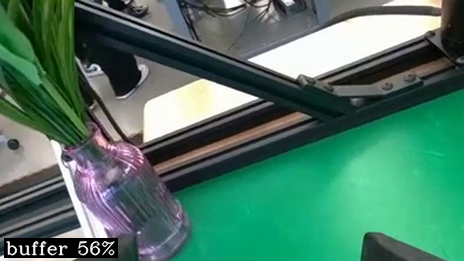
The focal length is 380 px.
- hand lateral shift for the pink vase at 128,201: 8 centimeters left.
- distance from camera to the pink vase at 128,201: 30 centimeters.
